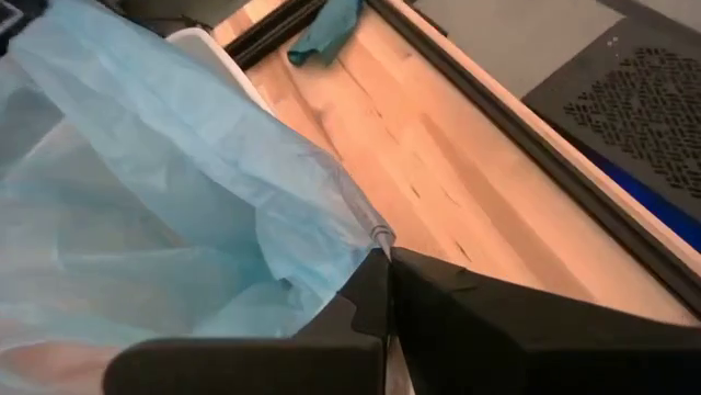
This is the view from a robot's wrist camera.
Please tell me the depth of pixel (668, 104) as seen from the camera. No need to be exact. 55 centimeters
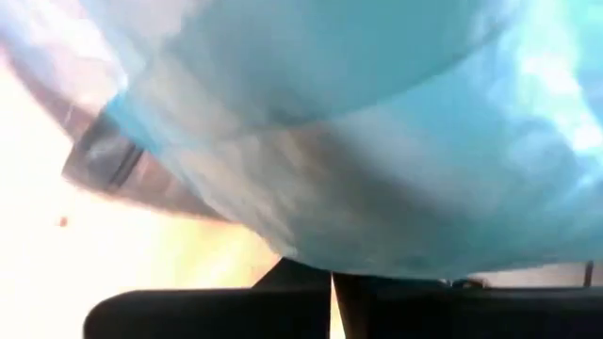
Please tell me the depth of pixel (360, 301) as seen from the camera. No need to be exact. 7 centimeters
